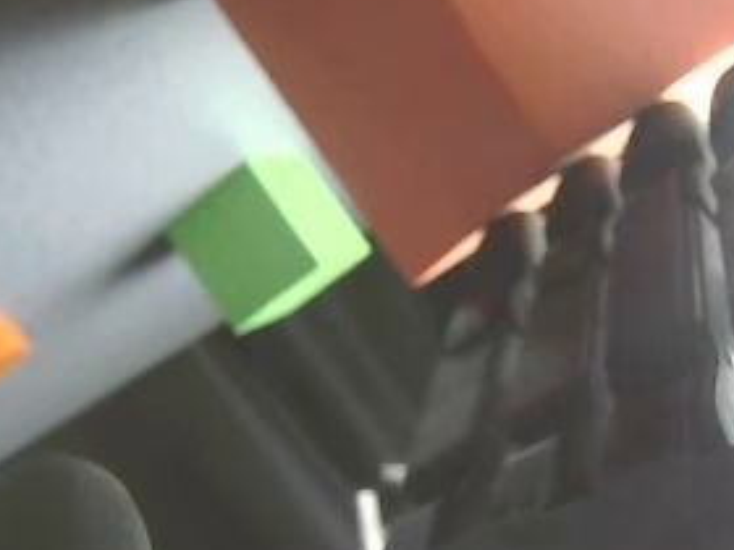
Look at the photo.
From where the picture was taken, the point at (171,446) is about 0.916 metres away.
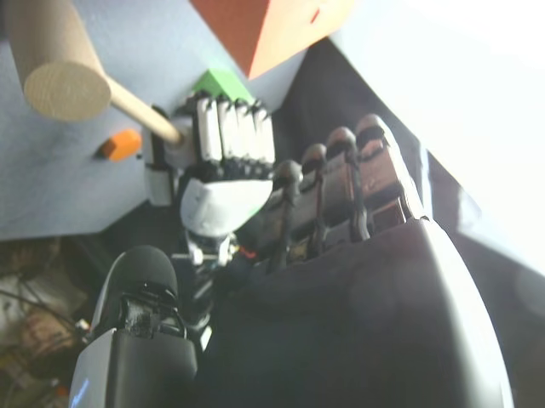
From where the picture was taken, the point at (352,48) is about 0.607 metres away.
